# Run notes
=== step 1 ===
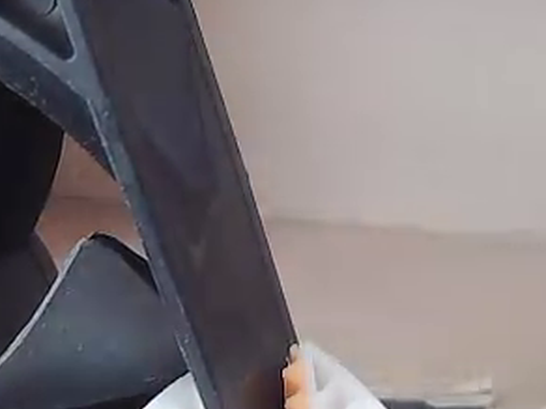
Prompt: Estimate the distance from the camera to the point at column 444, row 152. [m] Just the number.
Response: 0.267

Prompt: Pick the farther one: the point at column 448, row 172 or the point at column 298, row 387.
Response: point at column 448, row 172

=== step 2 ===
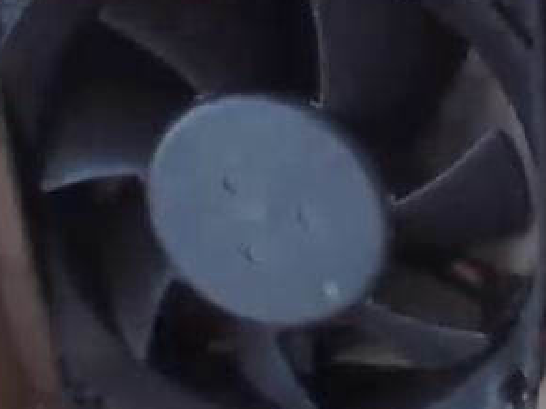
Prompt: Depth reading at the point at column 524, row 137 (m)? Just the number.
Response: 0.170

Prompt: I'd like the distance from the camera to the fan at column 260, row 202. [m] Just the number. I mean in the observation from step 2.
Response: 0.180

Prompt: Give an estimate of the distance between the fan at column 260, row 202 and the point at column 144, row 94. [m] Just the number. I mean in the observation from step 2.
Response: 0.029

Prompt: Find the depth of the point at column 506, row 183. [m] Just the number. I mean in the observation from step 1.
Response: 0.264

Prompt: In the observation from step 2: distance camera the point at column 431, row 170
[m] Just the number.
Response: 0.179

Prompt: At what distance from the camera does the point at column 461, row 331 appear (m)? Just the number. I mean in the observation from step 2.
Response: 0.188

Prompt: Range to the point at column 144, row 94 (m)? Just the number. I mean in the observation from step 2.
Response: 0.186

